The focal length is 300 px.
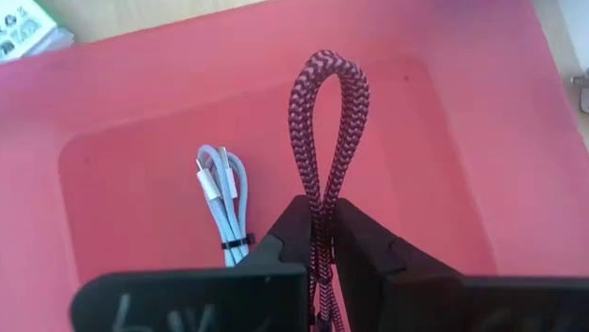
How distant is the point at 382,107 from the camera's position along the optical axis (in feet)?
0.602

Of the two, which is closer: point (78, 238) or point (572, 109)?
point (78, 238)

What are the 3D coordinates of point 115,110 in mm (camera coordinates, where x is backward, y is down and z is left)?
(-174, -32, 103)

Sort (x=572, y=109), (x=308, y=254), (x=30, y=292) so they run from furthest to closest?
(x=572, y=109) > (x=30, y=292) > (x=308, y=254)

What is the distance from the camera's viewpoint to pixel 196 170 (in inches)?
6.86

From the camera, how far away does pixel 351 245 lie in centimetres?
7.4

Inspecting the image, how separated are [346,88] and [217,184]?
0.099 metres

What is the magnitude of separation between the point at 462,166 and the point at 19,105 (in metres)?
0.255

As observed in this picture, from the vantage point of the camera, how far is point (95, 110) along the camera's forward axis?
0.173 m

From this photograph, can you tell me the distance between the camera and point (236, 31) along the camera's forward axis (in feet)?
0.604

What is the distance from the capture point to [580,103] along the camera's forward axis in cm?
19.0

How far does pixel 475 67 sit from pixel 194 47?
173 millimetres

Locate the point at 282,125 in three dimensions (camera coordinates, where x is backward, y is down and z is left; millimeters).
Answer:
(-179, -24, 7)

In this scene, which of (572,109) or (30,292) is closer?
(30,292)

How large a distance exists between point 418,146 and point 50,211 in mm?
213

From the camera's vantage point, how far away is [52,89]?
0.558 ft

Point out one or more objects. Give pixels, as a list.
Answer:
- light blue-white coiled cable [223, 198]
- reddish braided cable [328, 119]

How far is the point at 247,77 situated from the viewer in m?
0.180
